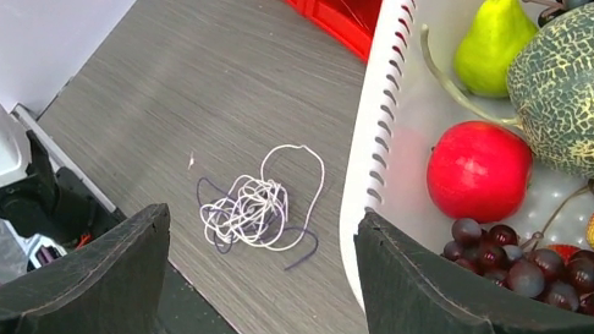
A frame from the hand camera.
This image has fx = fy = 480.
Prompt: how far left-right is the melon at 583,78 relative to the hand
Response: right: 7.5 in

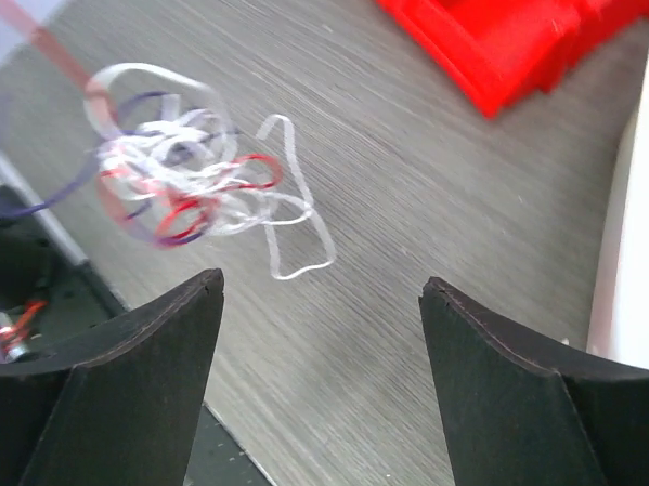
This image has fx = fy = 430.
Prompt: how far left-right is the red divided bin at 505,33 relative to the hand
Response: right: 5.4 in

